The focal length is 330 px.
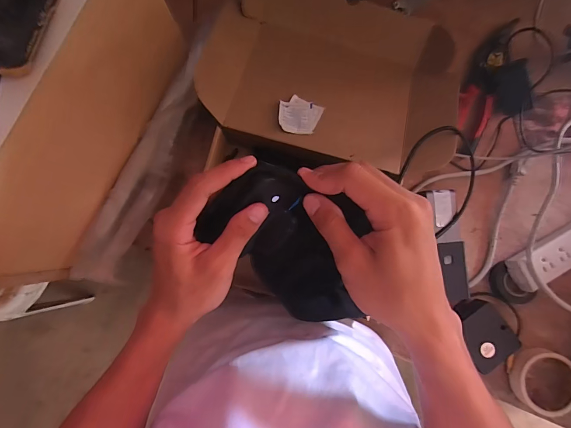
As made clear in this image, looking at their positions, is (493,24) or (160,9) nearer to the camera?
(160,9)

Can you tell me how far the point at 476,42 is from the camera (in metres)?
0.542

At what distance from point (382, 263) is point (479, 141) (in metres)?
0.428

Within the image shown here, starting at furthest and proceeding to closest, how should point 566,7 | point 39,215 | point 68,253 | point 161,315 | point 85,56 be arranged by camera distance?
point 566,7 > point 68,253 > point 39,215 > point 85,56 > point 161,315

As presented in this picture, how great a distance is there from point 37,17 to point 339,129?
0.351m

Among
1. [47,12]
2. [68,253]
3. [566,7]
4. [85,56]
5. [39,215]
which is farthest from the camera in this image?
[566,7]

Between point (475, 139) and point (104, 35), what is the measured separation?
528mm

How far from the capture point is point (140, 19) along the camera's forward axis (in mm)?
391

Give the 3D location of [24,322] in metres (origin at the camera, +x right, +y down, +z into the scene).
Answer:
(-1.100, 0.460, 1.393)

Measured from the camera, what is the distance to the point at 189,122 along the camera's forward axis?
1.612 feet

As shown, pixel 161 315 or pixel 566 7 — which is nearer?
pixel 161 315

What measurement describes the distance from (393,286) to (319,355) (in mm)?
164

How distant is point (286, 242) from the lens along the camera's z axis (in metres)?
0.295

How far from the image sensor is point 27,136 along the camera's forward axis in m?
0.323

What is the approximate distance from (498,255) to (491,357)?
0.152m

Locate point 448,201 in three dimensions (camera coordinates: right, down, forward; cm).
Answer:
(23.2, -1.8, 46.9)

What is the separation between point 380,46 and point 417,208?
446mm

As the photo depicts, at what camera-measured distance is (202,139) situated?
537 mm

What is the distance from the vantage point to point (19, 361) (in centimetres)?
143.2

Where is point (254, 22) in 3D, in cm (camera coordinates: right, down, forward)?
(-4.8, -30.1, 52.0)

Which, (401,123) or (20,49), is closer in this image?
(20,49)

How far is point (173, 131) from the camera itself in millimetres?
478

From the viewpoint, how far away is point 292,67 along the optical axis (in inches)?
20.81
